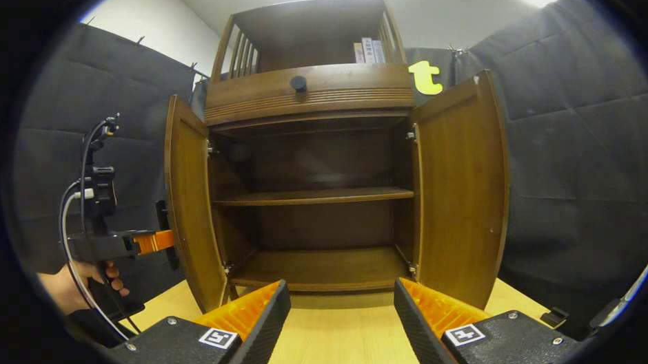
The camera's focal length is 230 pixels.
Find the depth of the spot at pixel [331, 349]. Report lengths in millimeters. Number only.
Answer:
368
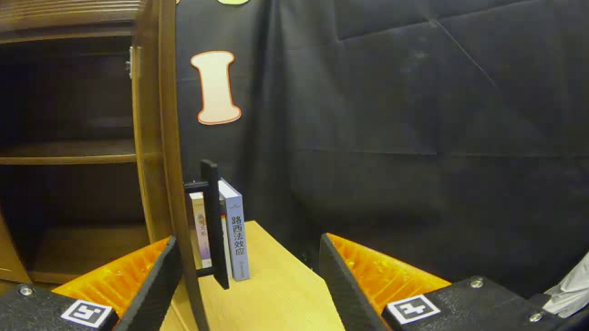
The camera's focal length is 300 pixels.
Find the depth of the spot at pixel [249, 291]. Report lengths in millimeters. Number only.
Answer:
622
